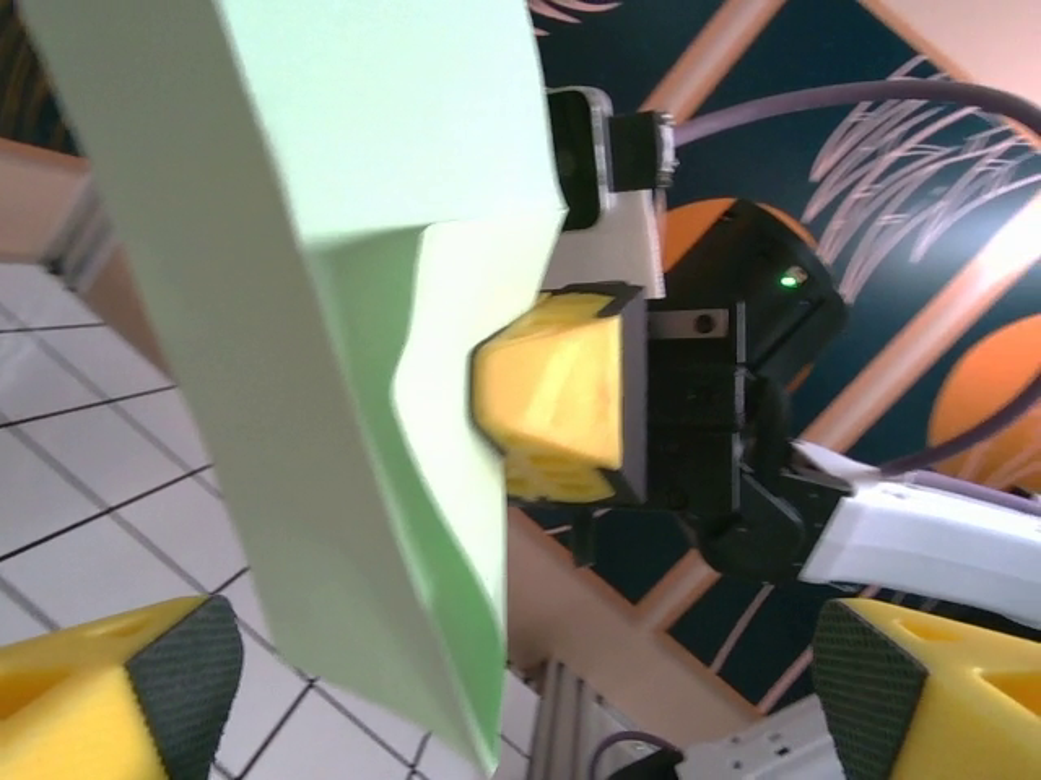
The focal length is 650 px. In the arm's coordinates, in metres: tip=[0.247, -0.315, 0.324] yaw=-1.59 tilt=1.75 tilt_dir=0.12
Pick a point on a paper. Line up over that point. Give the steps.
Paper: pixel (326, 325)
Spot straight below the gripper: below the image
Gap right in the image: about -0.050 m
Gap up in the image: about 0.014 m
Image right, in the arm's axes = (cos(yaw), sin(yaw)) = (cos(-1.59), sin(-1.59)) = (-0.019, -1.000)
Image up, in the arm's axes = (-sin(yaw), cos(yaw)) = (1.000, -0.019)
Move = gap right * image right + gap up * image up = -0.050 * (-0.019, -1.000) + 0.014 * (1.000, -0.019) = (0.015, 0.050) m
Target = tip + move = (0.247, -0.315) + (0.015, 0.050) = (0.262, -0.265) m
Distance to move = sqrt(0.015^2 + 0.050^2) = 0.052 m
Already lined up (within 0.02 m)? 0.052 >= 0.02, so no
